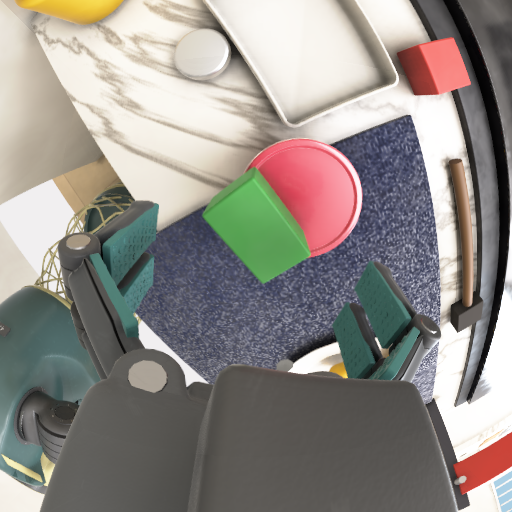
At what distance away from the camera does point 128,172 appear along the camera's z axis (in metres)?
0.247

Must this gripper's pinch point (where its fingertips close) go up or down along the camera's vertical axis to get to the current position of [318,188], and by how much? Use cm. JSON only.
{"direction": "up", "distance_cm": 6.3}

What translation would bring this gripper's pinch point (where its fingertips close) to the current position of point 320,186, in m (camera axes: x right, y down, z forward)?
(0.051, -0.065, 0.060)

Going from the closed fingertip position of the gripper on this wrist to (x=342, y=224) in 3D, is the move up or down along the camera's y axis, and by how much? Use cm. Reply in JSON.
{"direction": "up", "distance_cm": 3.6}

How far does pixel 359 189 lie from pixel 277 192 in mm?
68

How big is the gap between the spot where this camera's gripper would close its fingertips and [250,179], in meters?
0.060

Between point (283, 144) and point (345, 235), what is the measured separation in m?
0.095

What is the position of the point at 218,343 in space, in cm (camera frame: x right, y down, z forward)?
(-5.6, 13.0, 36.3)

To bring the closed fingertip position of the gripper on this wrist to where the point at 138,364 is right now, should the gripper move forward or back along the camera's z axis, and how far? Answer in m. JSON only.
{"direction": "back", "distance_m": 0.090}

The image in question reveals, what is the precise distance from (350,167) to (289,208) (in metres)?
0.060

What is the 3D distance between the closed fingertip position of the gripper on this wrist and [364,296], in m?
0.059

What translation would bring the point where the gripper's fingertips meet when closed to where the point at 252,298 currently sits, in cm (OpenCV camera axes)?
(-0.5, 4.4, 18.0)

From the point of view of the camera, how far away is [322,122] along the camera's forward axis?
21.9 centimetres

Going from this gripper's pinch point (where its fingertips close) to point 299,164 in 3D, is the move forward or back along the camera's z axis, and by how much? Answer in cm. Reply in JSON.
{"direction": "forward", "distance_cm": 5.1}

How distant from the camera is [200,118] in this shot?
0.723ft

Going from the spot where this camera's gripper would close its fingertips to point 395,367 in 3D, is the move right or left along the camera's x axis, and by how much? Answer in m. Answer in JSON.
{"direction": "right", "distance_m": 0.042}

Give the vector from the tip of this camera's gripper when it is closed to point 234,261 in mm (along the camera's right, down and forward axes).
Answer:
(-25, -3, 154)

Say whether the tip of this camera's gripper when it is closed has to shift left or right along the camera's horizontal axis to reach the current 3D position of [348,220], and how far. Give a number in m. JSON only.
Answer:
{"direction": "right", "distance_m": 0.079}

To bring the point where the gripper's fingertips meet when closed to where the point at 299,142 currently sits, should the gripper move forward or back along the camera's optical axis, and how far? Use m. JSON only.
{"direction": "forward", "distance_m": 0.041}

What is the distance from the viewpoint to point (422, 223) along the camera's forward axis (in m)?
0.257
